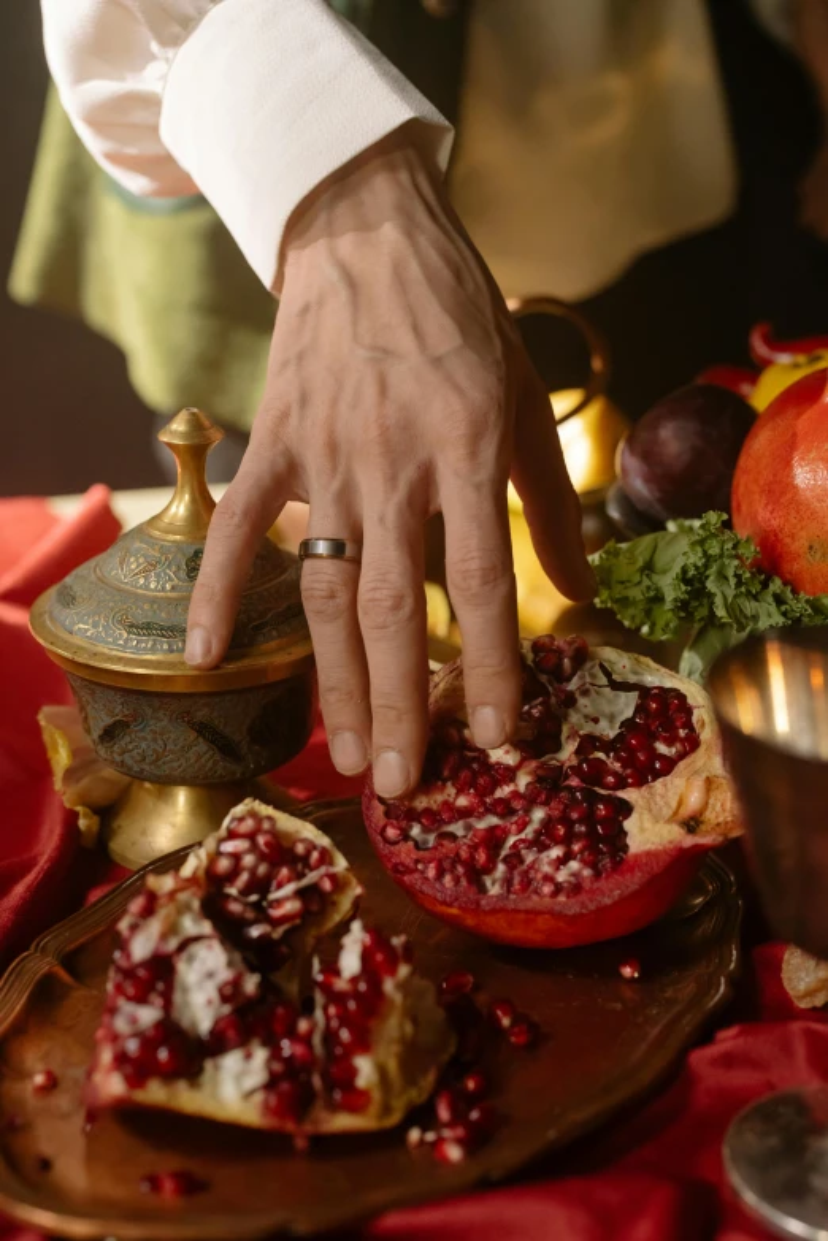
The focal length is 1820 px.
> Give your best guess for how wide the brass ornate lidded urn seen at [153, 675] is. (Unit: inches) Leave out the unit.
3.0
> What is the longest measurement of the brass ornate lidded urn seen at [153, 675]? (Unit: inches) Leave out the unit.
5.1
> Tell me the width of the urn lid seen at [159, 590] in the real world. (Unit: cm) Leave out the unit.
8.0
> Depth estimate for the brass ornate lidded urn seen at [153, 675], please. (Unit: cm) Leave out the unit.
54.2
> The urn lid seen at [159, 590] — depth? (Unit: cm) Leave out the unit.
56.1
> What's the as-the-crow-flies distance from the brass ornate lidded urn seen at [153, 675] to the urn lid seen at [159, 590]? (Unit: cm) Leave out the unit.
3.2
